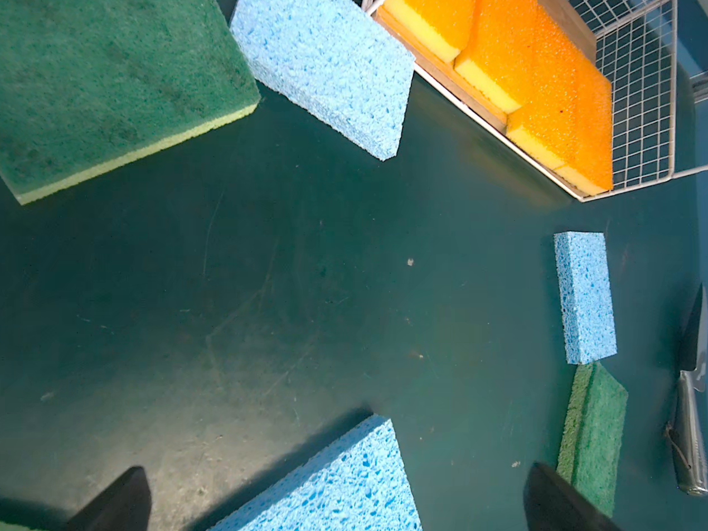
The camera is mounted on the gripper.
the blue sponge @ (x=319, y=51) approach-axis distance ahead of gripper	18 cm.
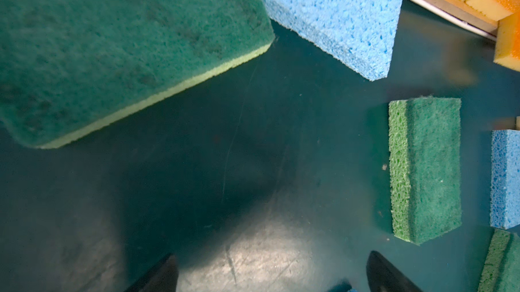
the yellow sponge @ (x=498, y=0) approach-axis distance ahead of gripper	15 cm.
